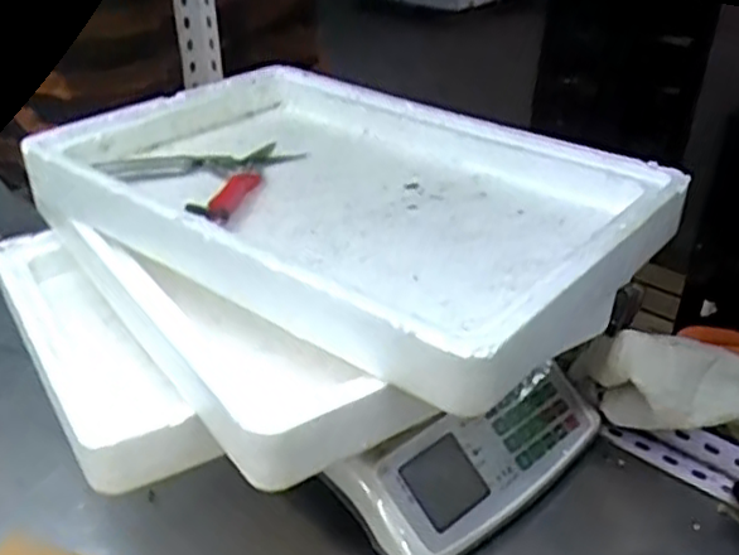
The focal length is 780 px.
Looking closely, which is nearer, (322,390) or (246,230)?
(322,390)

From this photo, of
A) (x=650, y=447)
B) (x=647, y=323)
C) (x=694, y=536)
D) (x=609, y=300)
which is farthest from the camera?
(x=647, y=323)

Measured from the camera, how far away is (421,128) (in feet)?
2.36

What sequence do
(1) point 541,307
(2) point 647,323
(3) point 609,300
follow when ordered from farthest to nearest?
(2) point 647,323
(3) point 609,300
(1) point 541,307

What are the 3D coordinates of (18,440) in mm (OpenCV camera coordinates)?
(-298, 139, 662)

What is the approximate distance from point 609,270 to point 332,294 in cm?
18.0

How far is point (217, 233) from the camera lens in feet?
1.63

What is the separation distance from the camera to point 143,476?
0.48 metres

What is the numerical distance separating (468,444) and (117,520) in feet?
0.92

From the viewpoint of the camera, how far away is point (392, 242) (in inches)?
21.61

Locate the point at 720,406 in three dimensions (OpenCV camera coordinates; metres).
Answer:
(0.267, 0.098, 0.594)

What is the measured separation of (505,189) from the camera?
0.64m

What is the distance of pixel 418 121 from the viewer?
0.72m

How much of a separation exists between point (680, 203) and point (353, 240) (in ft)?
0.78

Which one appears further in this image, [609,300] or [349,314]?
[609,300]

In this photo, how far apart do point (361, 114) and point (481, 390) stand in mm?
422

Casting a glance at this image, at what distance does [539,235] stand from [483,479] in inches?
7.54

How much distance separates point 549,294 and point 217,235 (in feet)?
0.69

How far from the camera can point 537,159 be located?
631mm

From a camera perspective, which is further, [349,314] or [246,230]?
[246,230]

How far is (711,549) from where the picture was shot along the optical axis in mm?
577

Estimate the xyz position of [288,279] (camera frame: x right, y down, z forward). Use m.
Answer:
(-0.048, 0.001, 0.460)

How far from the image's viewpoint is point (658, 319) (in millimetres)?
1979
